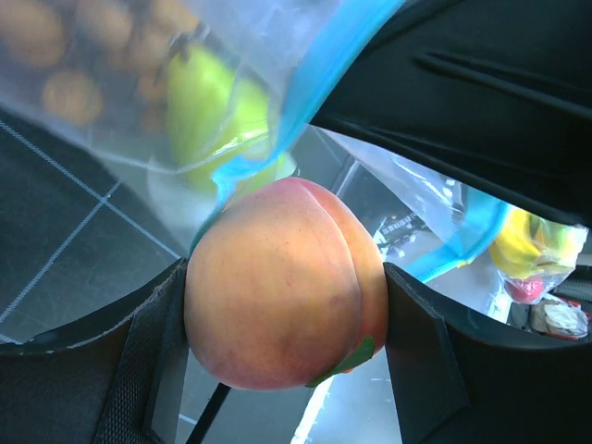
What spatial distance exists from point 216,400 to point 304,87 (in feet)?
1.054

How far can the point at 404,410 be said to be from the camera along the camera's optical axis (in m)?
0.111

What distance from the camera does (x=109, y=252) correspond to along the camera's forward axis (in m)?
0.275

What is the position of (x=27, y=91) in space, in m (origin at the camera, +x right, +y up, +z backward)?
(-0.180, 0.089, -0.240)

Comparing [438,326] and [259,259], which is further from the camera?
[259,259]

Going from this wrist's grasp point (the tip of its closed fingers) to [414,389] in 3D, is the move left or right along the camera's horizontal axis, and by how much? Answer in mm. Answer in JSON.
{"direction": "right", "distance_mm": 37}

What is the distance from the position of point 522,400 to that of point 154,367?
8.4 centimetres

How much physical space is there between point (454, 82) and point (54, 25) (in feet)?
0.924

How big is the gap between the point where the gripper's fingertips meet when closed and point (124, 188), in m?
0.192

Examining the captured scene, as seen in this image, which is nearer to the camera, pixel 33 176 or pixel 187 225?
pixel 33 176

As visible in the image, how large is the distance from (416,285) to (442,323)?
0.028 meters

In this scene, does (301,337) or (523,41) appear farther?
(301,337)

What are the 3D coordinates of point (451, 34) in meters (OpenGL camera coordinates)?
(0.035, 0.043, -0.081)

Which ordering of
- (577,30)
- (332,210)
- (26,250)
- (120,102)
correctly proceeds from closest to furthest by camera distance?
(577,30) < (332,210) < (26,250) < (120,102)

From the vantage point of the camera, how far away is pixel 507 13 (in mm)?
76

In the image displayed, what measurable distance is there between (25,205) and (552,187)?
287 mm

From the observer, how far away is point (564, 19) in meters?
0.074

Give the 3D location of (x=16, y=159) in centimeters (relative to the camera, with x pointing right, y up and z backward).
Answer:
(-18.5, 4.2, -23.7)

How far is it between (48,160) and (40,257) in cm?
6.7

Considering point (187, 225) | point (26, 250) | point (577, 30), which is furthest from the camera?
point (187, 225)

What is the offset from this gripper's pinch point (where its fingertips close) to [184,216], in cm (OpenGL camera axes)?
(-9.4, 2.4, -16.5)

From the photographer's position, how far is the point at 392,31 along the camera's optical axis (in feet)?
0.274

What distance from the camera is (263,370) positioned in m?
0.109

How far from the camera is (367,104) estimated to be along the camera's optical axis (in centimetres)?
9.5

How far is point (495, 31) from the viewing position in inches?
3.07

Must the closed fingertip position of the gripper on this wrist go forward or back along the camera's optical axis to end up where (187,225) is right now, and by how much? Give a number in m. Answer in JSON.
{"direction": "forward", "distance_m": 0.167}

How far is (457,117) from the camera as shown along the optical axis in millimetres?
89
